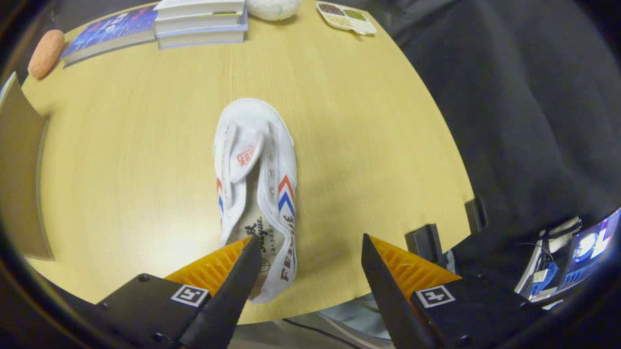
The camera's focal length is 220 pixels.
Which has the lower depth value, the small palette at (347, 18) or pixel (384, 193)?
pixel (384, 193)
How far is the wooden table at (355, 130) from me, looking through this camera (mm)? Leave out the unit.
329
In this image, is pixel (467, 134) over 300 mm away from the camera?
yes
Tell me how far into the scene pixel (300, 41) sits, measured from the camera. Answer in mm. Leave out the unit.
375
From where this photo was taken, how far away is pixel (209, 272) (mm)? Leave out the unit.
97
Tell me how far into the scene pixel (298, 45) sits, measured from the camera. Answer in mm. Leave out the unit.
369
